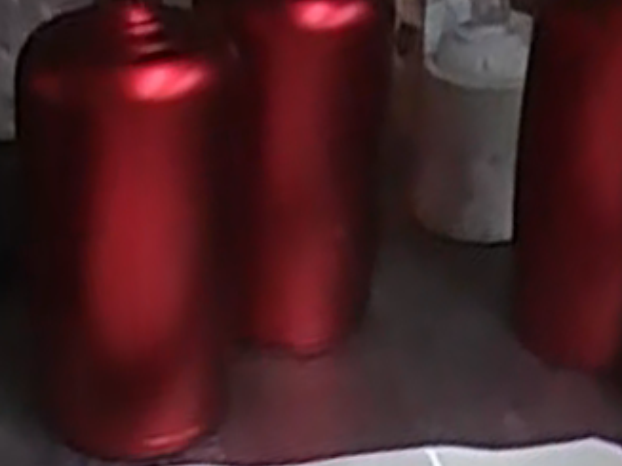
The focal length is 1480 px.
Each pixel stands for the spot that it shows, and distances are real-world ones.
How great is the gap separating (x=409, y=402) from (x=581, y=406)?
71 millimetres

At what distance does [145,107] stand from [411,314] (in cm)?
22.4

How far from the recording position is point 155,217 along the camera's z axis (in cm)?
57.5

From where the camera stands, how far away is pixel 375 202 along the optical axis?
698mm

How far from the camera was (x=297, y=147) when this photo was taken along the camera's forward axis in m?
0.606

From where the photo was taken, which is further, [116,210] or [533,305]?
[533,305]

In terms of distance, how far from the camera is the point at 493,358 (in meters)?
0.656

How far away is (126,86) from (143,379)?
17.2cm

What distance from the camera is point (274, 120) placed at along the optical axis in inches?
22.72

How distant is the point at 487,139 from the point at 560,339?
120 millimetres

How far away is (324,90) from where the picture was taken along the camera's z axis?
0.612 metres

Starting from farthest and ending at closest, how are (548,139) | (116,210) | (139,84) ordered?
(548,139) > (116,210) > (139,84)

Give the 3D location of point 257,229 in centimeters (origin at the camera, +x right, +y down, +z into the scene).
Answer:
(-2.2, -0.2, 61.1)

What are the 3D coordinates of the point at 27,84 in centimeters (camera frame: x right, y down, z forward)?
(-10.6, -5.6, 55.0)

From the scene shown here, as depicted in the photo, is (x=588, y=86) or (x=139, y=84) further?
(x=588, y=86)

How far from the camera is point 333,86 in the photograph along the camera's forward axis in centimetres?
62.0

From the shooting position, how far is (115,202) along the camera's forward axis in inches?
22.27

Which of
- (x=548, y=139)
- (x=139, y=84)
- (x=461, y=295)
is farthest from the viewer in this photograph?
(x=461, y=295)

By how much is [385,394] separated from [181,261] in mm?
111

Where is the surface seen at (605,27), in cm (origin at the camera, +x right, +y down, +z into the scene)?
(11.3, -7.9, 57.9)

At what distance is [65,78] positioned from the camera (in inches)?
21.12

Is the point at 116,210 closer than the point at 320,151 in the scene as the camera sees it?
Yes

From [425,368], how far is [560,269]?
74mm
